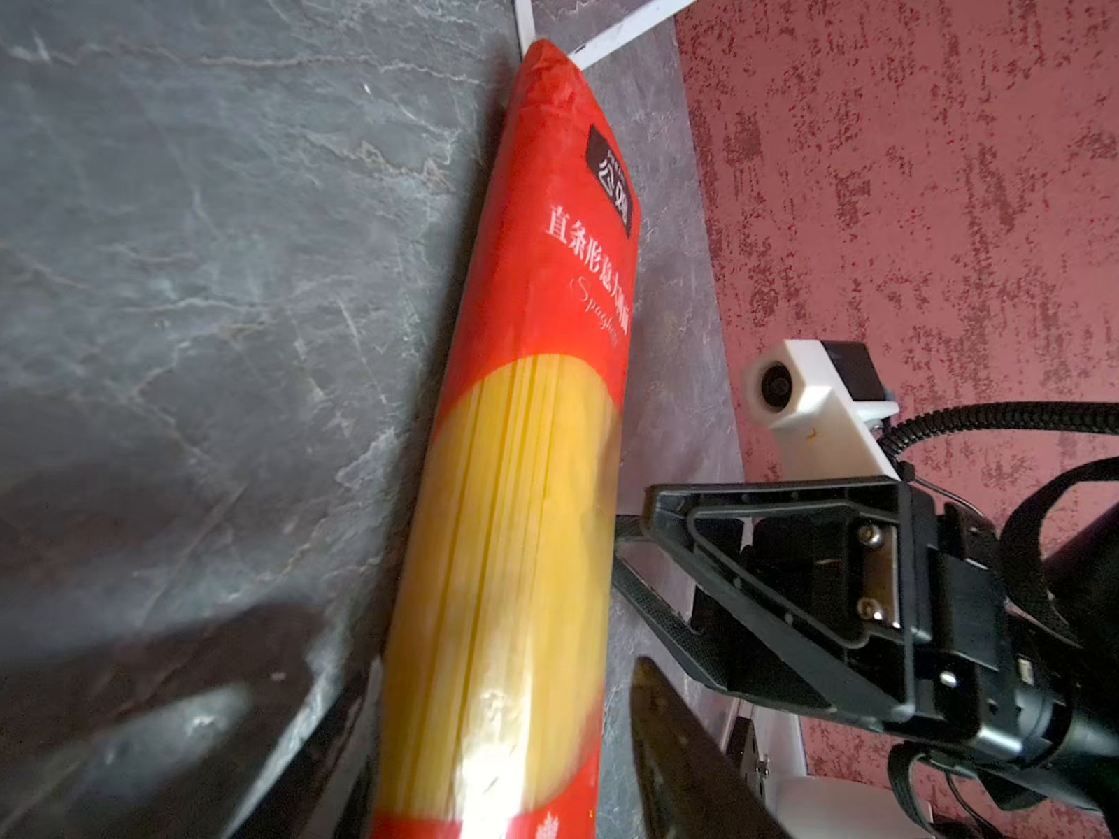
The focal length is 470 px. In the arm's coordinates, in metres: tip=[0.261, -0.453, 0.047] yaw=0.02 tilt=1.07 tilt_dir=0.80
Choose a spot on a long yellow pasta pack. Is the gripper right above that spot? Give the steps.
Long yellow pasta pack: at (495, 648)
Going straight down, the gripper lands at: (476, 682)
Gap right in the picture ≈ 0.005 m
Gap up in the picture ≈ 0.006 m
Picture right, in the arm's axes = (cos(yaw), sin(yaw)) = (cos(0.02), sin(0.02)) = (1.000, 0.020)
Picture up, in the arm's axes = (-sin(yaw), cos(yaw)) = (-0.020, 1.000)
Move = gap right × picture right + gap up × picture up = 0.005 × (1.000, 0.020) + 0.006 × (-0.020, 1.000) = (0.005, 0.006) m
New position = tip + move = (0.261, -0.453) + (0.005, 0.006) = (0.266, -0.447) m
Distance to move = √(0.005² + 0.006²) = 0.008 m
Lined up (within 0.02 m)? 0.008 < 0.02, so yes
